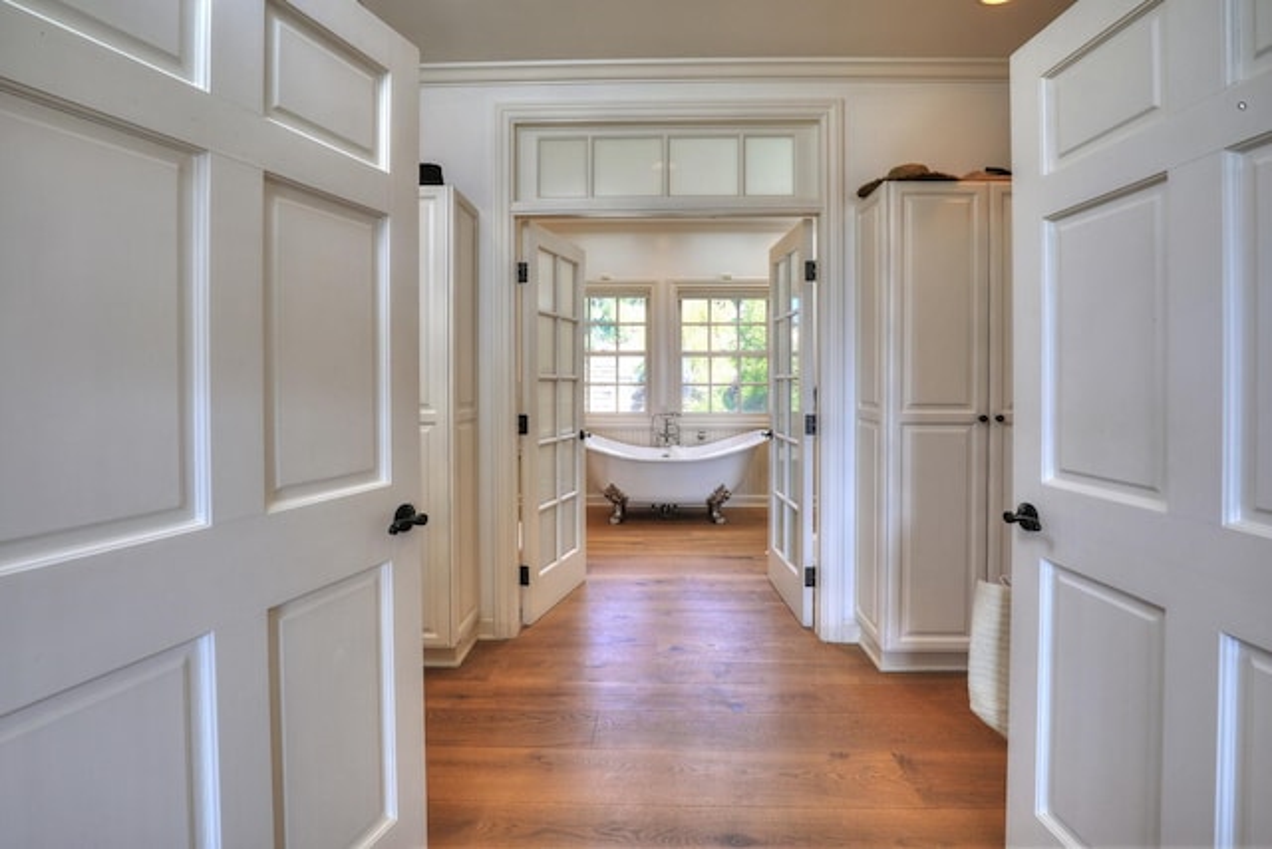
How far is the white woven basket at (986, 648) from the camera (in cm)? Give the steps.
Edges: (992, 581), (988, 727)
True span ≈ 37.0 cm
Apparent span = √((992 - 988)² + (727 - 581)²) = 146 px
Focal length ≈ 610 px
Depth = focal length · true span / apparent span = 610 · 37.0 / 146 = 154.6 cm
